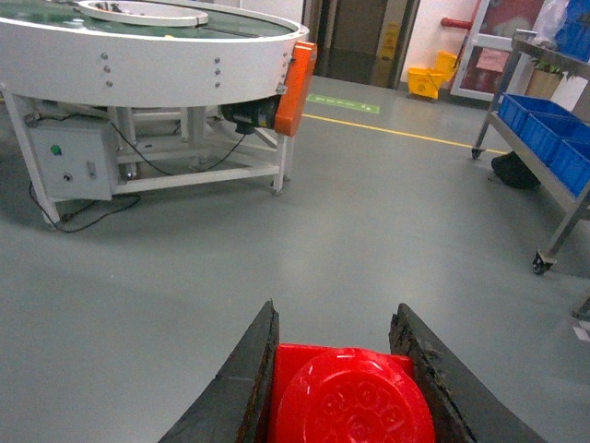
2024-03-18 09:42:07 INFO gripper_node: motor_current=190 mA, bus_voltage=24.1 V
The point at column 271, row 167 vs the point at column 263, row 396: how much deeper into the scene is the first? Approx. 1.995 metres
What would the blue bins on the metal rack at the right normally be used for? They are normally used for storing and sorting small items or parts.
Tell me: the point at column 120, row 157 or the point at column 236, row 399, which is nearer the camera? The point at column 236, row 399
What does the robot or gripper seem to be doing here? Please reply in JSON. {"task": "holding a red object between the gripper fingers"}
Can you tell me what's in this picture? A gripper with dark fingers holds a round red object above a grey floor, with a large white round-ended machine with a green top and a metal cart with blue bins in the background.
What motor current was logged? The logged motor current was 190 mA.
